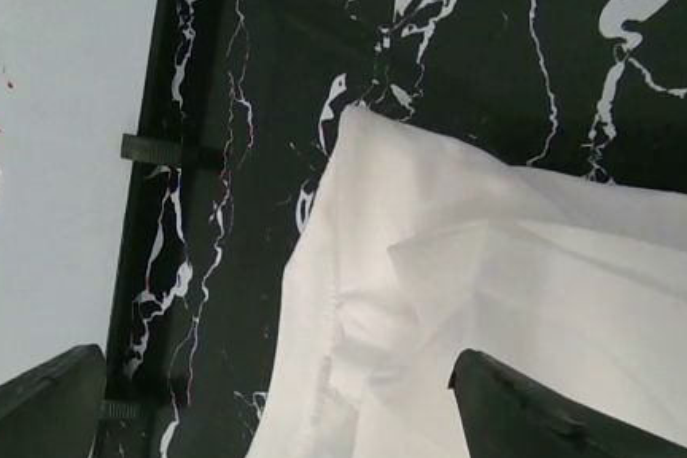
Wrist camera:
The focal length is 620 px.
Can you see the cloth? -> yes
